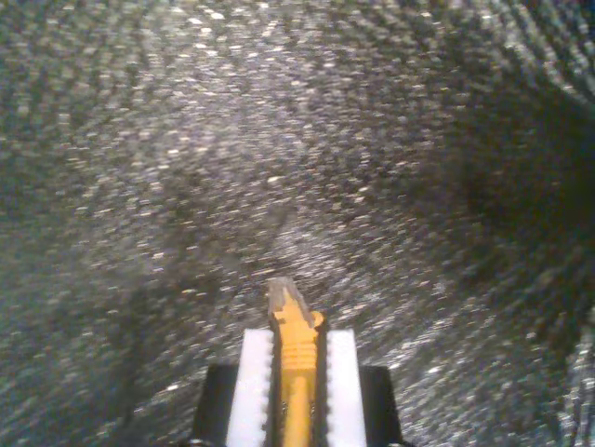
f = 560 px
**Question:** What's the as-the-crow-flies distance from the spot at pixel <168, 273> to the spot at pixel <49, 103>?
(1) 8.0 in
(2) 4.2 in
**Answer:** (2)

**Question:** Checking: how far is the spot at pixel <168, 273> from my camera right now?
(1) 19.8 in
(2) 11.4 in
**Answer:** (2)

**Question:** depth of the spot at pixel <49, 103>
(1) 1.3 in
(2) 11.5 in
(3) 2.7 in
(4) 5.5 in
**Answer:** (2)

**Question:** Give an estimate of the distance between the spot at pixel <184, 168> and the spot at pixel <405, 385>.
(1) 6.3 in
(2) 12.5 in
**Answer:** (1)

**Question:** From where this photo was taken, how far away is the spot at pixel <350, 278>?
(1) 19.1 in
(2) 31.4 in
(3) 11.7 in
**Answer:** (3)

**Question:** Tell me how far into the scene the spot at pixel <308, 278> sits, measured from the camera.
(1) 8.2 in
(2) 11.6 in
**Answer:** (2)

